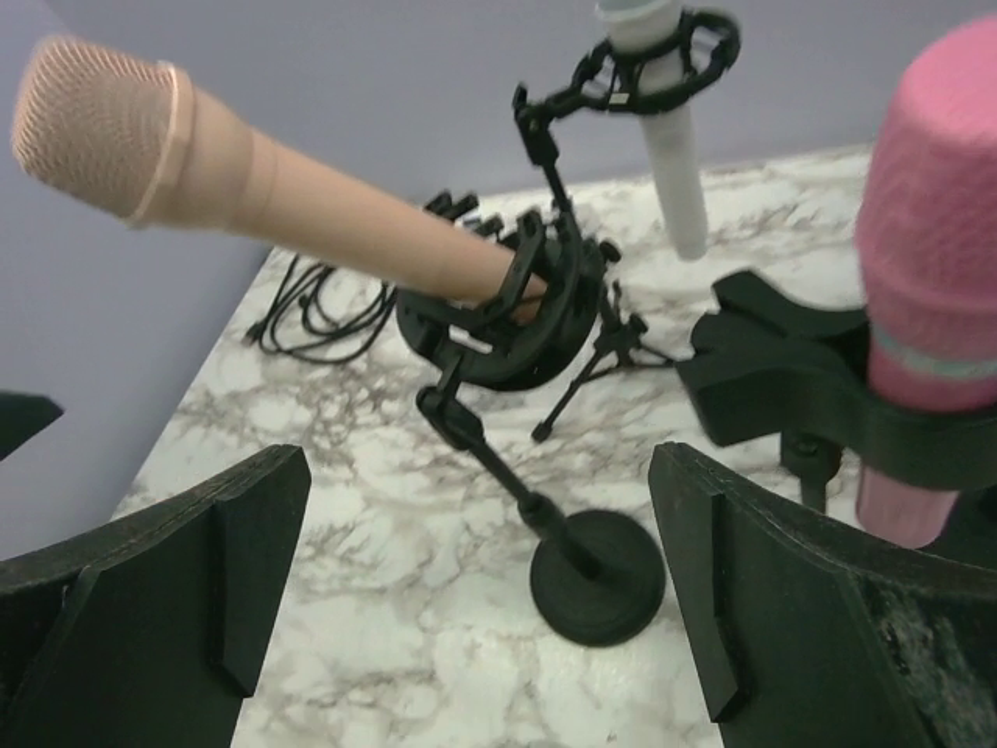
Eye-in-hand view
Prompt: What is the Euclidean distance from the gripper fingertips to the peach microphone @ <116, 128>?
Response: about 131 mm

Prompt: What is the Euclidean distance from the gripper fingertips to the white microphone @ <639, 24>?
Response: about 303 mm

Prompt: What is the Euclidean distance from the gripper fingertips to the pink microphone @ <926, 232>?
Response: about 104 mm

